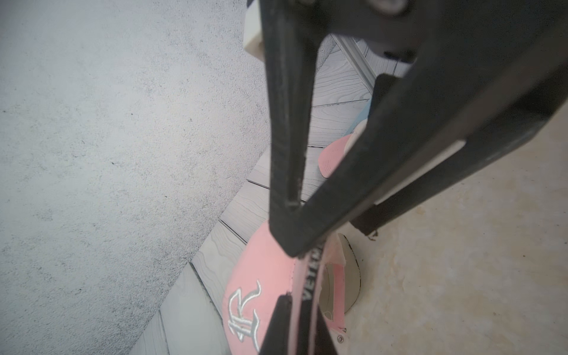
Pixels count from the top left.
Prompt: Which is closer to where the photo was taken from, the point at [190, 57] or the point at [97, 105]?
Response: Should be the point at [97, 105].

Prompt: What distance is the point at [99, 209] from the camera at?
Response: 410 mm, roughly.

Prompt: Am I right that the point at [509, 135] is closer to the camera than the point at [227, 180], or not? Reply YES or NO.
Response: YES

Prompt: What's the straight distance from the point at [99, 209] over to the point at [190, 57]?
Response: It's about 365 mm.

